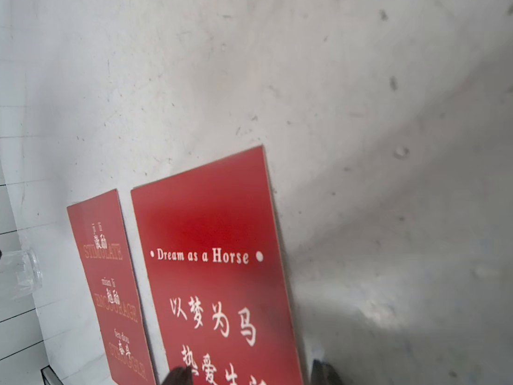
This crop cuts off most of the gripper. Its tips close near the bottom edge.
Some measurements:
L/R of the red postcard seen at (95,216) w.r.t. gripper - Left
